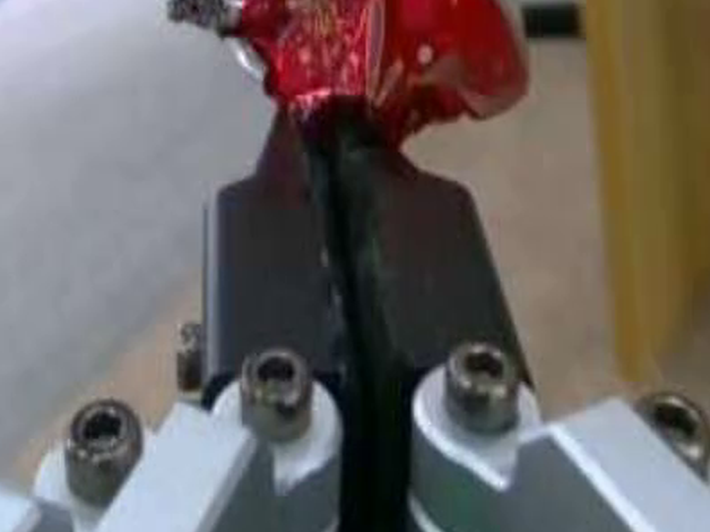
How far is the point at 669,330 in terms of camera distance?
828 millimetres

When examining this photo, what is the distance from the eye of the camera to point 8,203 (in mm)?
1563

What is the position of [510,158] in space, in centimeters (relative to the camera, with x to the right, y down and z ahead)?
(20.0, -10.9, 117.1)

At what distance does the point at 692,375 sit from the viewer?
0.800 metres

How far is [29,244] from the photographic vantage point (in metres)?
1.398

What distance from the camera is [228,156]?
4.761 feet

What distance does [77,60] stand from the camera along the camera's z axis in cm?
219.9

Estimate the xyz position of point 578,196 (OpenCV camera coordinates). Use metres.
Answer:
(0.260, -0.065, 1.065)

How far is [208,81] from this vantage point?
5.796 ft

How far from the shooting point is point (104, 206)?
1428 millimetres

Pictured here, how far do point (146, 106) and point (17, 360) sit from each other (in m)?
0.731

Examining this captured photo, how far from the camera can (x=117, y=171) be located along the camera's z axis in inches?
60.56

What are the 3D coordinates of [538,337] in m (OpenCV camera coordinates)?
(0.176, 0.051, 0.885)
